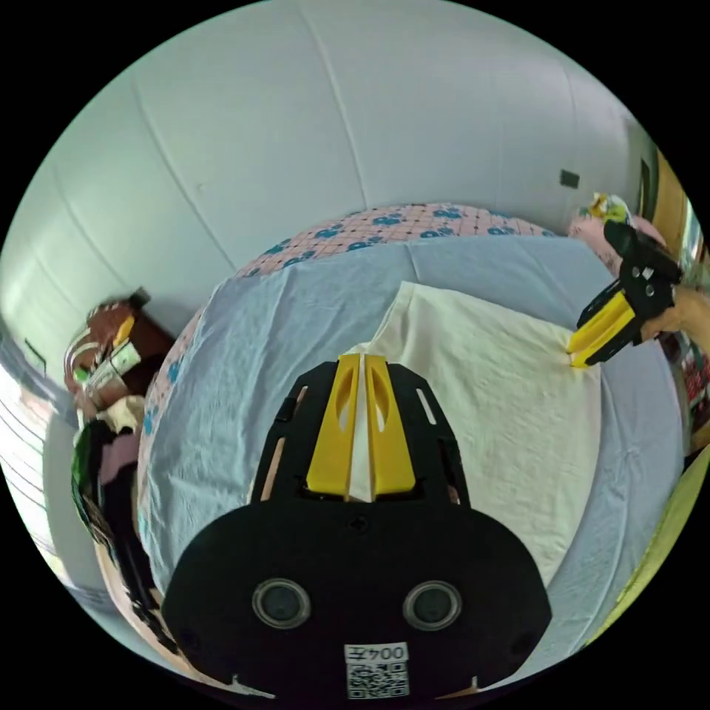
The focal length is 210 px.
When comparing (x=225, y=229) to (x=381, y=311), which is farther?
(x=225, y=229)

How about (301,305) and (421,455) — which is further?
(301,305)

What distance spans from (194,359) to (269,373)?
30.3cm

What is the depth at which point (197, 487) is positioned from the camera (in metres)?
0.330

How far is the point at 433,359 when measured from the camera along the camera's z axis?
344mm

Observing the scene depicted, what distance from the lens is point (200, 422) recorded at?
41.6cm

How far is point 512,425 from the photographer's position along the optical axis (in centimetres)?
26.4

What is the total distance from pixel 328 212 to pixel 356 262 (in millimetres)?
466

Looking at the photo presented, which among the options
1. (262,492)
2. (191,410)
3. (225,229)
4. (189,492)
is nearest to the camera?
(262,492)

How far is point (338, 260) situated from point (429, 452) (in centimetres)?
62.9

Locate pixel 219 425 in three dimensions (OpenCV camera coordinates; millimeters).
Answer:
(-310, 145, 397)

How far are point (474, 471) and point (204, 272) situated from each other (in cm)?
132.8

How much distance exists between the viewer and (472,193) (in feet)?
2.386

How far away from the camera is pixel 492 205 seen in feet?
2.504

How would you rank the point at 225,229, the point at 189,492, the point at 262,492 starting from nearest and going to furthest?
the point at 262,492
the point at 189,492
the point at 225,229

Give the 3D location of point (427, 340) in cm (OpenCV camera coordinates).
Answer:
(12.8, -3.8, 36.6)

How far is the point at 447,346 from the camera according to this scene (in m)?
0.352

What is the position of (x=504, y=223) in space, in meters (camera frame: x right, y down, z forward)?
(0.539, -0.502, 0.549)

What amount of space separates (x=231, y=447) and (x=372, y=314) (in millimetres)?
413

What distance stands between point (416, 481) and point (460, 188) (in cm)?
117.7

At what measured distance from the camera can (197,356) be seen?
516 millimetres

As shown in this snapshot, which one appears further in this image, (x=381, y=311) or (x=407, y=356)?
(x=381, y=311)

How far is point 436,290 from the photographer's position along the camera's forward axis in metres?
0.407
